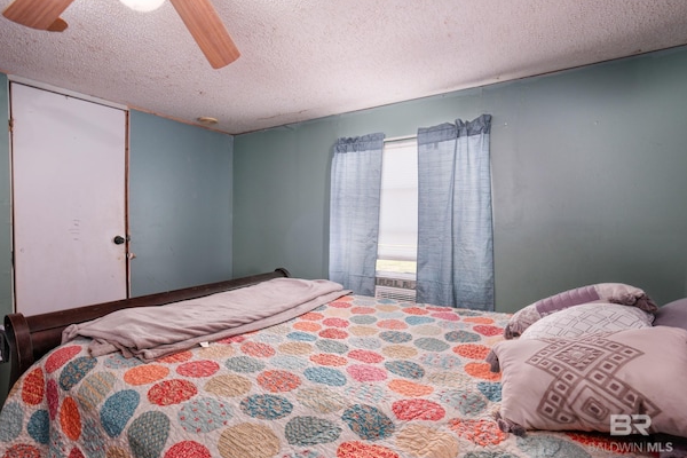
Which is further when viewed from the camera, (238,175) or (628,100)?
(238,175)

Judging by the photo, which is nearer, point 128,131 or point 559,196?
point 559,196

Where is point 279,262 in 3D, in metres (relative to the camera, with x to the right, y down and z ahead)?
(-0.71, 0.38, 3.68)

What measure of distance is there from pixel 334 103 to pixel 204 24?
5.73 feet

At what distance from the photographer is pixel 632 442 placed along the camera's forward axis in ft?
2.65

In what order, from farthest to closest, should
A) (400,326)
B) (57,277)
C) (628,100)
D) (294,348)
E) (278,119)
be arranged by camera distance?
(278,119) > (57,277) > (628,100) > (400,326) > (294,348)

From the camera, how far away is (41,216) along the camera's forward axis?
2492 millimetres

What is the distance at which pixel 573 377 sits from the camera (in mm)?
871

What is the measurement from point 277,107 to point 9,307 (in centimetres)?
256

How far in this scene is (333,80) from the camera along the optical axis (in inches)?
99.1

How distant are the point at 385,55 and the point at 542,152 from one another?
4.35 ft

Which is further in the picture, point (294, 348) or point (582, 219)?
point (582, 219)

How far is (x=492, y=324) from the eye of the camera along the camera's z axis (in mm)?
1832

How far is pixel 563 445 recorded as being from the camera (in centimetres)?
81

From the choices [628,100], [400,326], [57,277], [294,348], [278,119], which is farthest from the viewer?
[278,119]

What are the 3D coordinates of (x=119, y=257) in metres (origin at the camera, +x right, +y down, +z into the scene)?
(-2.02, 0.25, 2.96)

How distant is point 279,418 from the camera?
3.10 feet

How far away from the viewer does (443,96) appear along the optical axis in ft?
9.19

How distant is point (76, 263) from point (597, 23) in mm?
3918

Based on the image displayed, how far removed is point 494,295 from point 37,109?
374cm

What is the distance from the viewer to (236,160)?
13.2 feet

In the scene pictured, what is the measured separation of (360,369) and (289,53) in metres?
1.88

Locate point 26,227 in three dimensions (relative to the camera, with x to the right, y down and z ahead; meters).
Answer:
(-2.35, -0.01, 2.42)
